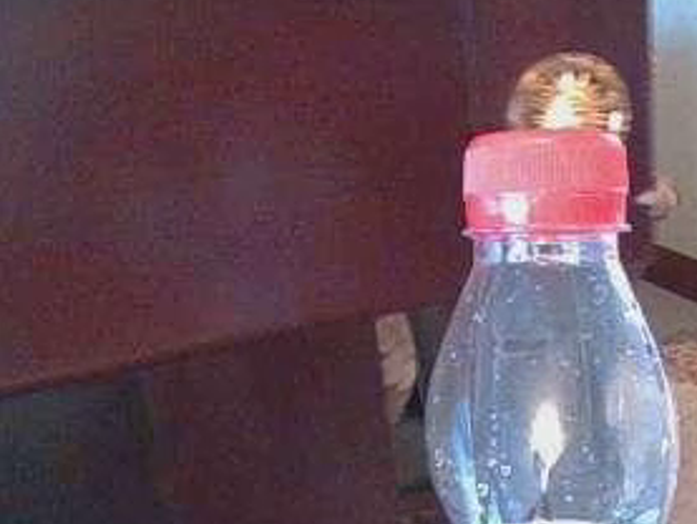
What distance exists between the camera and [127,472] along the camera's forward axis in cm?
72.5

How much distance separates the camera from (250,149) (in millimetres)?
300

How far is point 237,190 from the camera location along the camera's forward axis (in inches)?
11.89

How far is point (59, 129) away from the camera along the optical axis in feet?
0.929

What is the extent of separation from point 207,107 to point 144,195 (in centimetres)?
3.1

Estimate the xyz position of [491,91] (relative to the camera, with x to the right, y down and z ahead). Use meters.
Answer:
(0.047, -0.055, 0.318)

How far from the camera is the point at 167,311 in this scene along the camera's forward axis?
0.303m

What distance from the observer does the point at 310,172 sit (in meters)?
0.308

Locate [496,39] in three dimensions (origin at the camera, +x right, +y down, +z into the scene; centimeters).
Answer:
(4.7, -7.0, 31.3)

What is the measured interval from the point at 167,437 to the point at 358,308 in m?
0.447

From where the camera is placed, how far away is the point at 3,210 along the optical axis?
0.284m

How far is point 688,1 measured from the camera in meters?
1.913

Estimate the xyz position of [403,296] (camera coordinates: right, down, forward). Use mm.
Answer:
(19, 11, 328)

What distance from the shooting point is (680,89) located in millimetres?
1975

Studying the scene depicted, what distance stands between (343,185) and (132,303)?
0.236 feet
